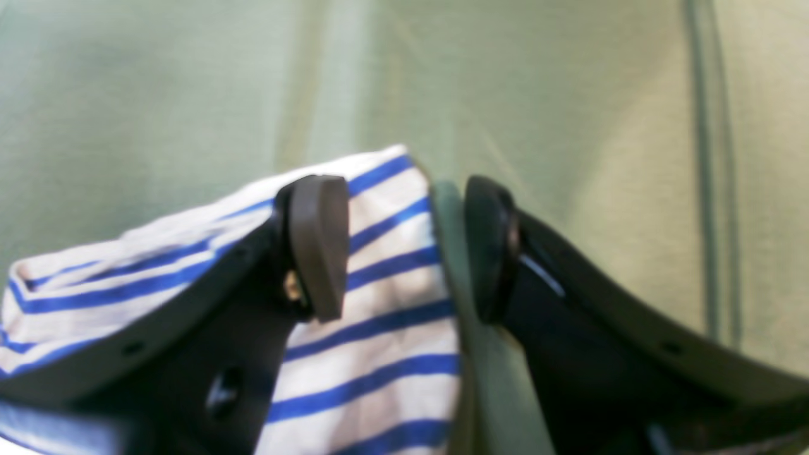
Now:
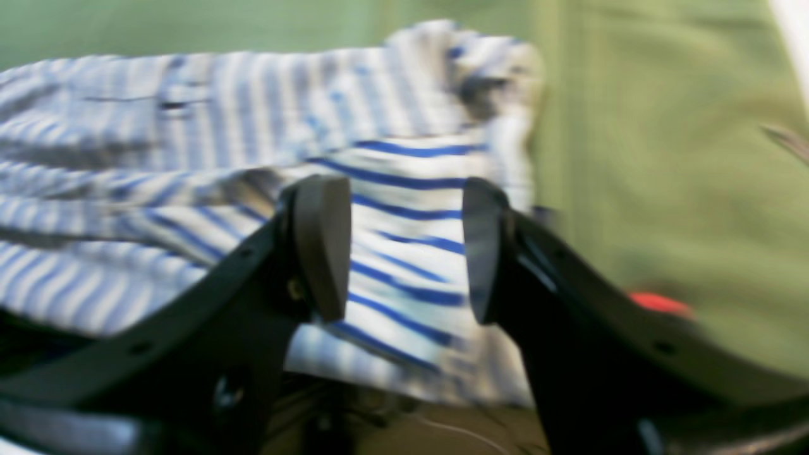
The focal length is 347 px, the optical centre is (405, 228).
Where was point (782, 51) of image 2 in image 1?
out of view
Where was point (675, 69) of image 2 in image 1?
out of view
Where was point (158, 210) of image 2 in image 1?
out of view
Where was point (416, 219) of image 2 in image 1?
out of view
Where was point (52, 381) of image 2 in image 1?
on the gripper
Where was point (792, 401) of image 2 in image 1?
on the gripper
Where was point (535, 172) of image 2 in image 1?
out of view
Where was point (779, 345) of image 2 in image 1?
out of view
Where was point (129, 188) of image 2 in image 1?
out of view
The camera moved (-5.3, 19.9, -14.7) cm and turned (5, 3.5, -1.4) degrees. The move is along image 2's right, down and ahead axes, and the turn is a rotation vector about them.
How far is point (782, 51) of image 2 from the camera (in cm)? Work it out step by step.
Same point in image 1: out of view, so can't triangulate
Depth by eye: about 23.4 cm
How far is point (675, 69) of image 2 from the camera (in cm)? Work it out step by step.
Same point in image 1: out of view, so can't triangulate
Depth by eye: about 23.4 cm
